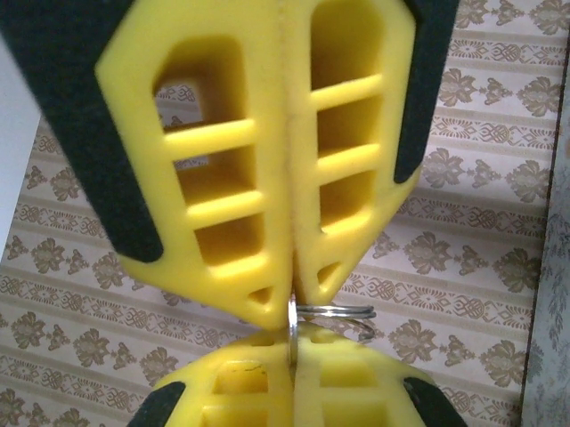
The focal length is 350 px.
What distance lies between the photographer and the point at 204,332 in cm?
59.5

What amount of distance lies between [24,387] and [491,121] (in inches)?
37.52

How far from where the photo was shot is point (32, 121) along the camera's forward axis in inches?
27.39

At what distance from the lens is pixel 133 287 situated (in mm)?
626

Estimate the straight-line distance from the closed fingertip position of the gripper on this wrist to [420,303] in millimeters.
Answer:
512

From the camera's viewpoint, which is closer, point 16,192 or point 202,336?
point 202,336

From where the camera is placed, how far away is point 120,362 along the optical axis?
0.614 metres

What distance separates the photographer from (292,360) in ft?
0.230

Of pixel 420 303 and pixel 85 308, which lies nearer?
pixel 420 303

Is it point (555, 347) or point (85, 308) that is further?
point (85, 308)

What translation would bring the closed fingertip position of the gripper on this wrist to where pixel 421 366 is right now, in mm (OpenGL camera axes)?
(207, -203, -443)

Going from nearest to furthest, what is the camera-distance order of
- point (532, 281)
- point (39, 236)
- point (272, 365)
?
point (272, 365)
point (532, 281)
point (39, 236)

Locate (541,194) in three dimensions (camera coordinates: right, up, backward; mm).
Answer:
(397, 31, -537)

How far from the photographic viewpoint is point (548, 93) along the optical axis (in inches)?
21.81

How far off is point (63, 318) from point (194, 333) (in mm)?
262

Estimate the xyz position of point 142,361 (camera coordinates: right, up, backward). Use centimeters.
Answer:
(-25.8, -26.1, -60.7)

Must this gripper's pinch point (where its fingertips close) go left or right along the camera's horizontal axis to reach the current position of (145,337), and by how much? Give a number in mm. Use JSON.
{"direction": "left", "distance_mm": 255}

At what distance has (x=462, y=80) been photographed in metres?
0.580

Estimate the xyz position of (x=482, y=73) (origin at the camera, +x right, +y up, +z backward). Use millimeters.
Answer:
(326, 236, -576)

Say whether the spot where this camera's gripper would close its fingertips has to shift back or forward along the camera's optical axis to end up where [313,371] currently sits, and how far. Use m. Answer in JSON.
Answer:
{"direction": "back", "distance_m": 0.026}

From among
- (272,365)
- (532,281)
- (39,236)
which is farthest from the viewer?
(39,236)

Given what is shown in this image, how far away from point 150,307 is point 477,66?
0.703 metres

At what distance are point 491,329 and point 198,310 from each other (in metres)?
0.473

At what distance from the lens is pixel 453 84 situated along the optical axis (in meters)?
0.582

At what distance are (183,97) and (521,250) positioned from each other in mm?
635

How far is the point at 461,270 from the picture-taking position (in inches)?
21.39

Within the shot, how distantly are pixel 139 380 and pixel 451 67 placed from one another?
767 mm
